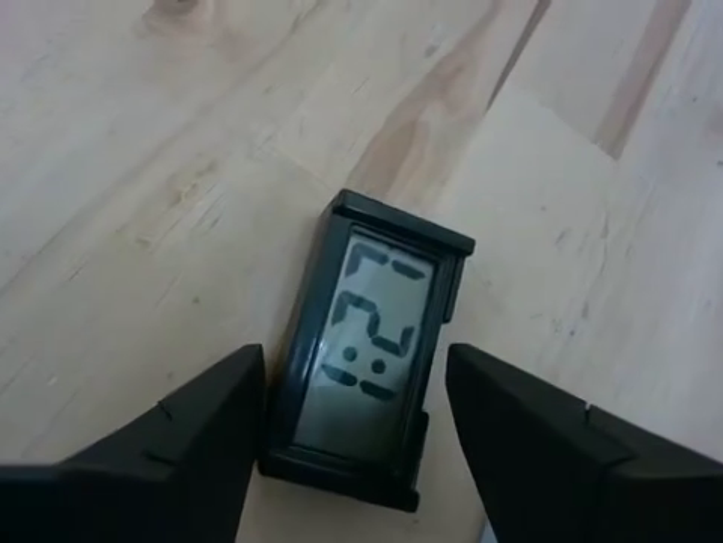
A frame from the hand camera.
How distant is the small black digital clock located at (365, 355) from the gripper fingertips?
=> 0.4cm
